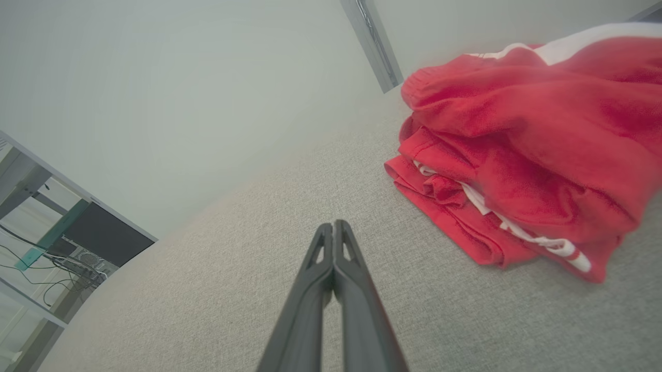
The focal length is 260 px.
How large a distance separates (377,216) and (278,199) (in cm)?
16.2

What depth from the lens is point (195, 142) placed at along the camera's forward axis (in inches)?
28.47

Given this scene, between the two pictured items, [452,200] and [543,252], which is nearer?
[543,252]

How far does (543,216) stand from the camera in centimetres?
13.7

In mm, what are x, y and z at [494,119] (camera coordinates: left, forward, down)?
(-99, 151, -39)

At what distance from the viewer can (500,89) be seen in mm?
152

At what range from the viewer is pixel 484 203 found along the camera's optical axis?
0.556 feet

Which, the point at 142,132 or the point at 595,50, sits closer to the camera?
the point at 595,50

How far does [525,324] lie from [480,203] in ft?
0.248

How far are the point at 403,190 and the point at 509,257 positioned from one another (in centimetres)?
9.7

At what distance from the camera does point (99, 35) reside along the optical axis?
21.64 inches

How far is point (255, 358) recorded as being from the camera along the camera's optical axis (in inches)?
7.78

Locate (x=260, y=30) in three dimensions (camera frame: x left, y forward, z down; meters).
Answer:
(0.162, 0.596, -0.366)

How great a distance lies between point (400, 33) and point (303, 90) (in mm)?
285

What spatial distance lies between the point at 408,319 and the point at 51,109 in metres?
0.920

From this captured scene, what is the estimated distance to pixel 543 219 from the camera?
13.5cm

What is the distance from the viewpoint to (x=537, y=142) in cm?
13.6

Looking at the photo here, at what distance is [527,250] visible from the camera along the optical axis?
14.6 centimetres

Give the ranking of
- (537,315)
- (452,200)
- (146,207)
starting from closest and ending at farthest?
(537,315) < (452,200) < (146,207)

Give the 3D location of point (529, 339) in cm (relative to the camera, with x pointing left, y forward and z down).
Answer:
(-10.0, 12.3, 7.7)

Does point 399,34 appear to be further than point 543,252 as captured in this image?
Yes

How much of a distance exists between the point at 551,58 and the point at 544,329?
0.171 m

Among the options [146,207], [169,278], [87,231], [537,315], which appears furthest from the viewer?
[87,231]
